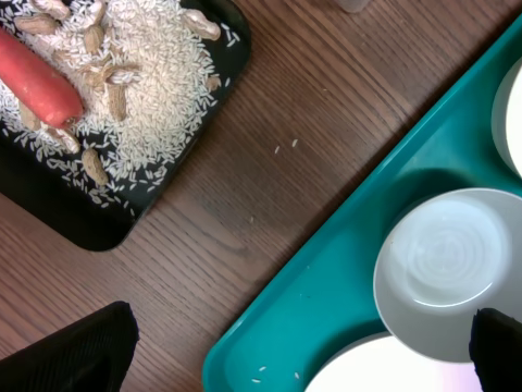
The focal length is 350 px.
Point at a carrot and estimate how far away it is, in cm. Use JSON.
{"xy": [38, 85], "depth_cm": 22.5}
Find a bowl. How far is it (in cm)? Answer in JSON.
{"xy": [471, 256], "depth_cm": 26.2}
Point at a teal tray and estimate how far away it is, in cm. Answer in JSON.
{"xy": [311, 314], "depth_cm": 28.3}
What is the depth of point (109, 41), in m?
0.23
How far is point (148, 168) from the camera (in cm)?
26.1
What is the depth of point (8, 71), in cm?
22.5
